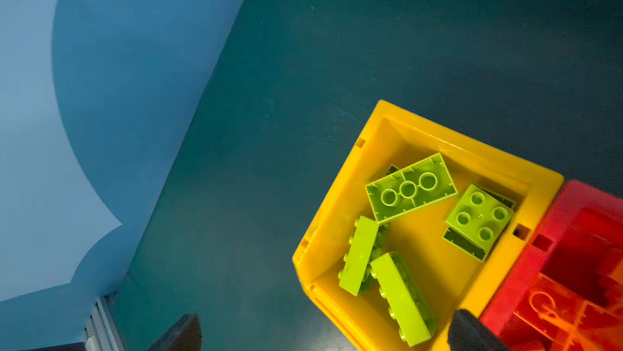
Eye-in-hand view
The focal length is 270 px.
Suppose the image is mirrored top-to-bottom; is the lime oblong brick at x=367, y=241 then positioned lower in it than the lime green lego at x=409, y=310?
yes

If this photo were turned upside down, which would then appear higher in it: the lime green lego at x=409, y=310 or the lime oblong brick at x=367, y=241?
the lime green lego

